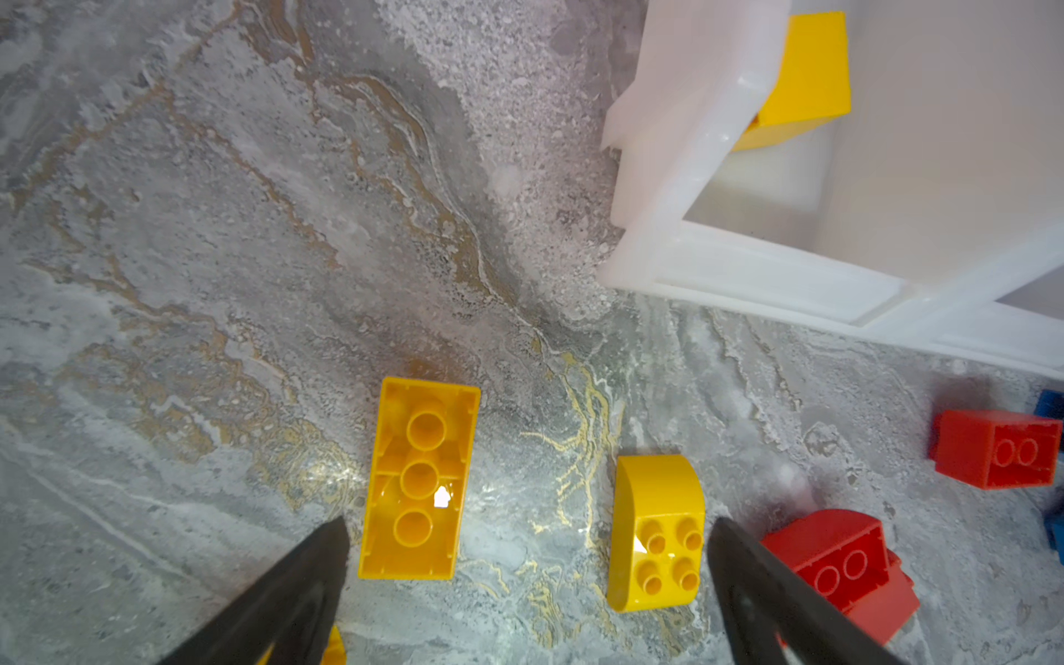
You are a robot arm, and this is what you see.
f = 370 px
Question: Which way across the photo must the yellow lego at [426, 417] be dragged so that it reaches the red lego at [833, 546]? Answer right or left.
Answer: right

Question: If the red lego at [833, 546] were slid to the yellow lego at [426, 417], which way would it move in the image, down or up?
Answer: up

Question: Is the yellow lego at [426, 417] too wide for gripper fingers that max out at 59 mm? Return a boolean.
Answer: false

